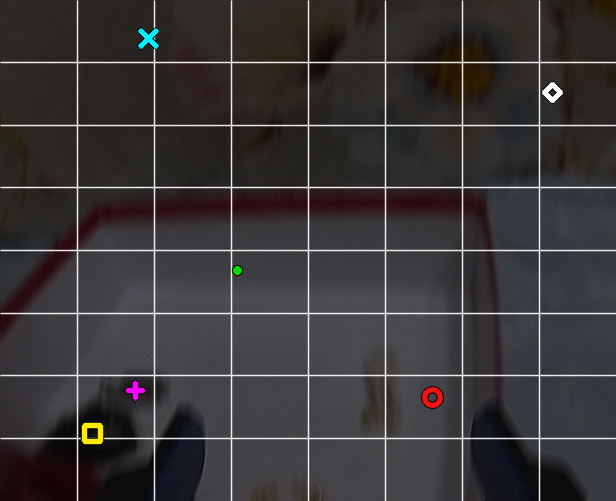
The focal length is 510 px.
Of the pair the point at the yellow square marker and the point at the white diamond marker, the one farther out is the point at the white diamond marker.
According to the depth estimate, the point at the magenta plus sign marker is fourteen inches from the camera.
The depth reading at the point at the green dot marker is seventeen inches.
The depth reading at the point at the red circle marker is twelve inches.
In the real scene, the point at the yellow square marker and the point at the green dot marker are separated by seven inches, point to point.
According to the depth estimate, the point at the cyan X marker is seventeen inches from the camera.
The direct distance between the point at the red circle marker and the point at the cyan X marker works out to fifteen inches.
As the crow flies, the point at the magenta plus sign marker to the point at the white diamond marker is seventeen inches.
